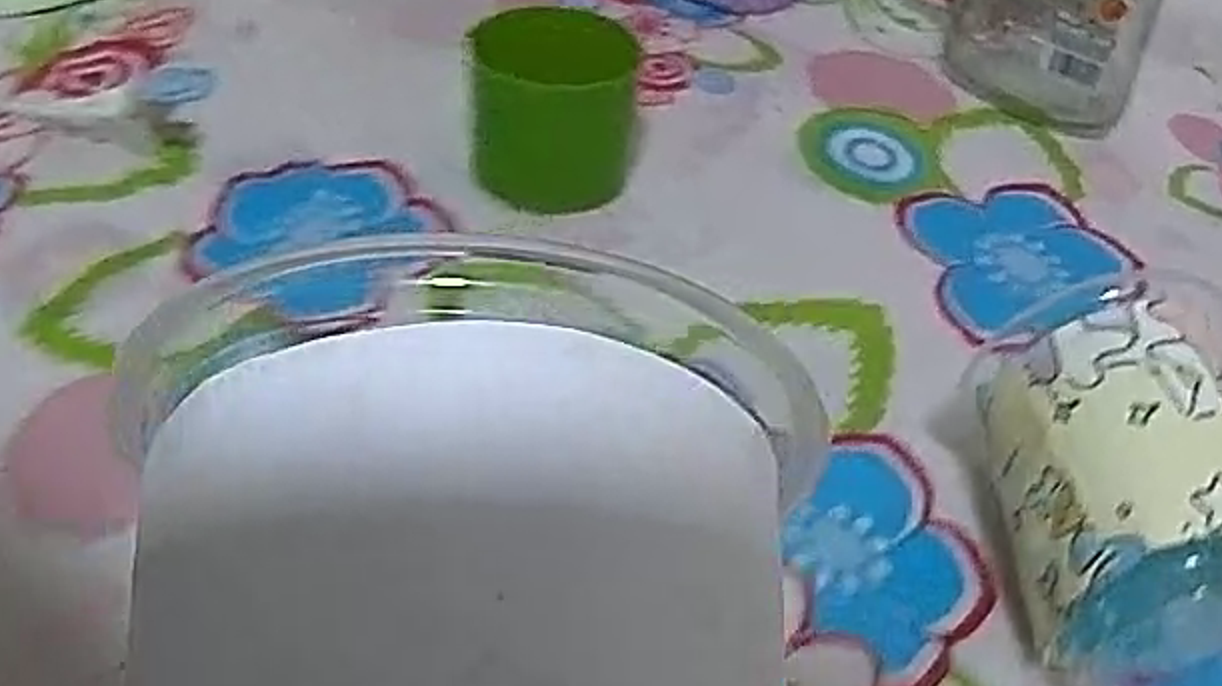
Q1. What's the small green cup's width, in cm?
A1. ~4.7 cm

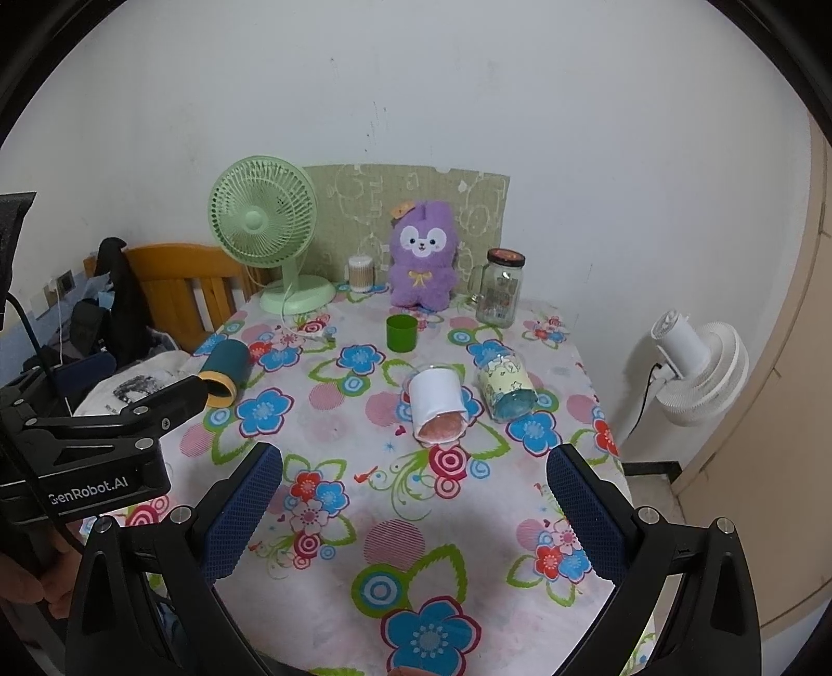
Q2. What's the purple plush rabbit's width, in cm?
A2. ~12.6 cm

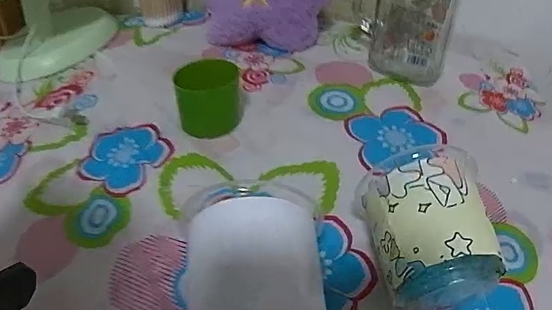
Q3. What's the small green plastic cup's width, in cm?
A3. ~4.9 cm

